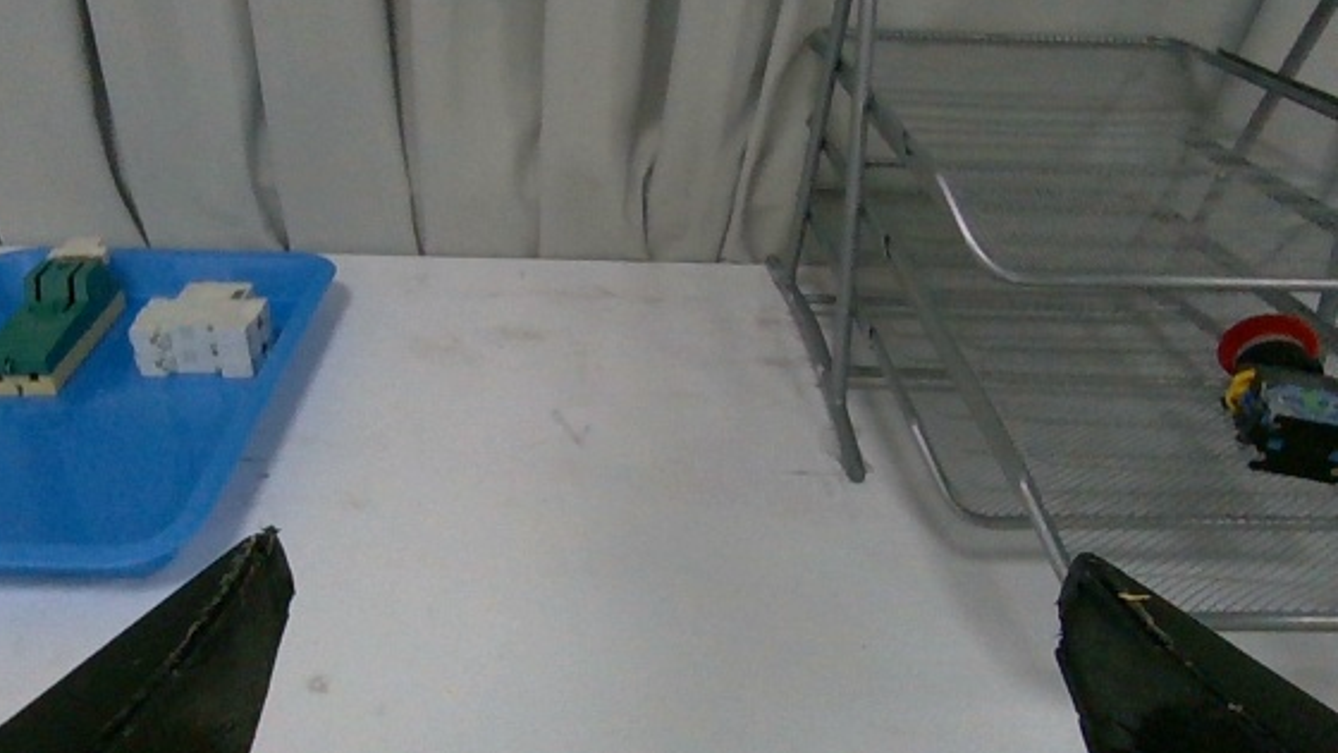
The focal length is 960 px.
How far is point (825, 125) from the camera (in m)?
0.671
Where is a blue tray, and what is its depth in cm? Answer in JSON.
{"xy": [39, 414], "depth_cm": 57.1}
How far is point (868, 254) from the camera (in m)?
0.664
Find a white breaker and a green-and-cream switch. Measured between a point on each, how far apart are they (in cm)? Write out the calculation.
White breaker: pixel (199, 331), depth ≈ 59.6 cm
Green-and-cream switch: pixel (48, 319), depth ≈ 61.5 cm
Gap across the image ≈ 10.7 cm
Depth gap = 61.5 - 59.6 = 1.9 cm
Total distance = sqrt(gap across the image^2 + depth gap^2) = sqrt(10.7^2 + 1.9^2) = 10.9 cm
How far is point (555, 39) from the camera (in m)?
0.646
